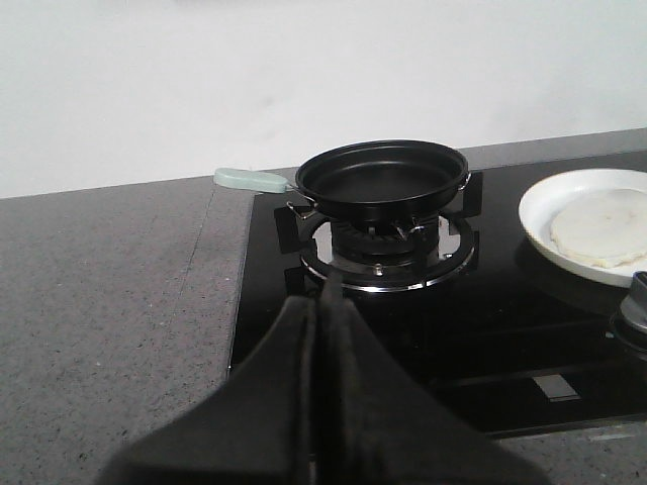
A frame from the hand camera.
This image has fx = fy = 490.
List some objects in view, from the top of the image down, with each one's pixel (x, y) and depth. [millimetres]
- black frying pan: [382, 181], 533 mm
- white plate: [539, 205], 529 mm
- white tortilla: [608, 228], 464 mm
- black gas stove: [512, 342], 375 mm

